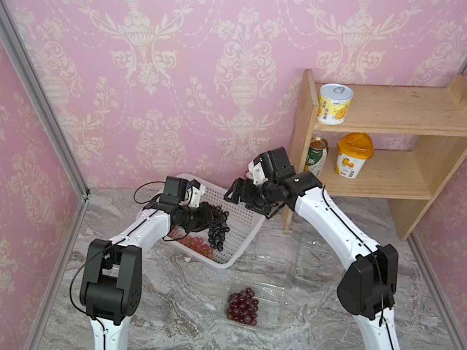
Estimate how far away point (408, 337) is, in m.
0.884
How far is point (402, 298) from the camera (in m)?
0.957
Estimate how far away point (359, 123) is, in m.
0.777
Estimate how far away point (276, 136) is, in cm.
107.5
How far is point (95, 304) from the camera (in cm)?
57.7
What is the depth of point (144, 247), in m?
0.644
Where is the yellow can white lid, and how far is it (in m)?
(334, 102), 0.732 m
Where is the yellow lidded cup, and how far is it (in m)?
(354, 149), 0.896 m
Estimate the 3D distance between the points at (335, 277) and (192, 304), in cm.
44.1
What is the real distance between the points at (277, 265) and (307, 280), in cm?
10.5
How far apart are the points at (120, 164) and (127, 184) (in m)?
0.093
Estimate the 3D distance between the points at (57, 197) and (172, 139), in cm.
43.0
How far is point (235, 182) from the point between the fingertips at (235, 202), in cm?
9.7
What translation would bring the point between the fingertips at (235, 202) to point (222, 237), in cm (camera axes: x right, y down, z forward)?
-3.5, 10.3, 4.8
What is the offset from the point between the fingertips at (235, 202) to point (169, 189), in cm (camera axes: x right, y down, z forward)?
-17.0, -2.6, -10.7
